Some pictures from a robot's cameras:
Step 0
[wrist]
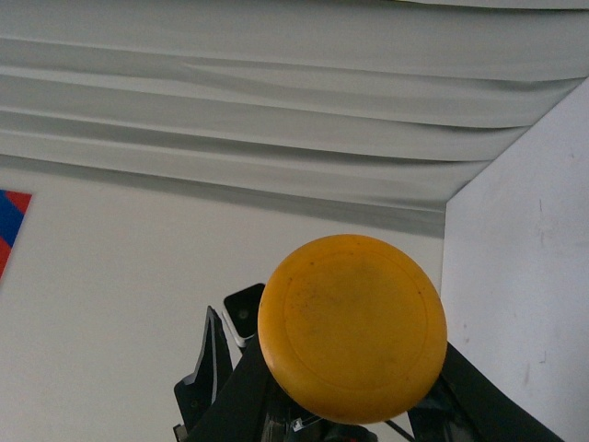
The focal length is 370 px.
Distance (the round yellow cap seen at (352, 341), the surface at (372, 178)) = 0.734 m
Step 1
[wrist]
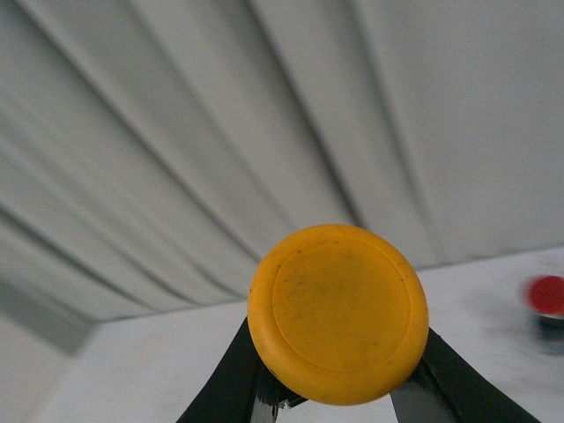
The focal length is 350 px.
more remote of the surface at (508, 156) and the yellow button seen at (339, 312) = the surface at (508, 156)
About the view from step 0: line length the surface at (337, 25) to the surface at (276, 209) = 0.575 m
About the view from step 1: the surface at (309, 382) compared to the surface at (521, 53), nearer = the surface at (309, 382)
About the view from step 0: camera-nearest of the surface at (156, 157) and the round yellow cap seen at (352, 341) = the round yellow cap seen at (352, 341)
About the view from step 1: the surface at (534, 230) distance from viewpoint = 0.361 m
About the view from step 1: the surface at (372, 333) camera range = 0.067 m
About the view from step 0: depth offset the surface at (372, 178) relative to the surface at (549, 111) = 0.254 m
